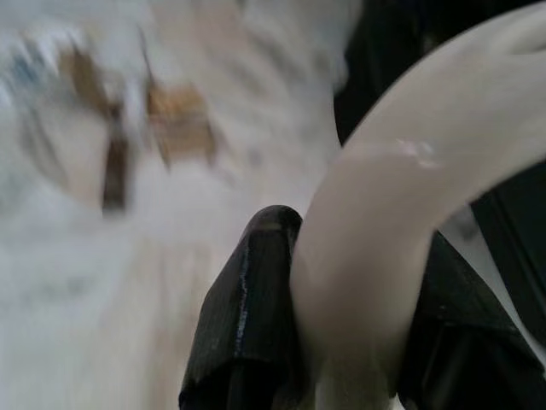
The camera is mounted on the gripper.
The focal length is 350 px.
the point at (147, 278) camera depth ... 76cm.
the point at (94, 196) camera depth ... 81cm.
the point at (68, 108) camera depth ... 86cm.
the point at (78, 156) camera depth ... 83cm.
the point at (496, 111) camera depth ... 7cm.
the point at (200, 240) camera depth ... 82cm.
